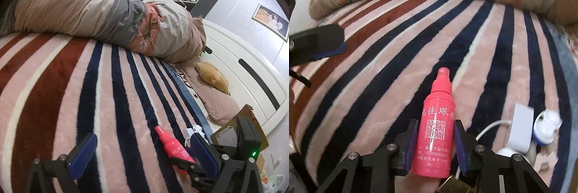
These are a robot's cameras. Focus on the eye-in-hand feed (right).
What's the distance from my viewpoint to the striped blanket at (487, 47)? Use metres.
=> Depth: 0.195 metres.
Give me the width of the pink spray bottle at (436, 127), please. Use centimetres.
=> Roughly 2.9 centimetres.
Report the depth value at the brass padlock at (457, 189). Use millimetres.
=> 81 millimetres.
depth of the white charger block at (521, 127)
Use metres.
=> 0.108 metres, roughly.
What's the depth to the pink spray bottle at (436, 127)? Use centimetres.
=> The camera is 10.0 centimetres from the pink spray bottle at (436, 127).
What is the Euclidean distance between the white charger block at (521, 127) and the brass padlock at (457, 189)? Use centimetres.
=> approx 8.7 centimetres
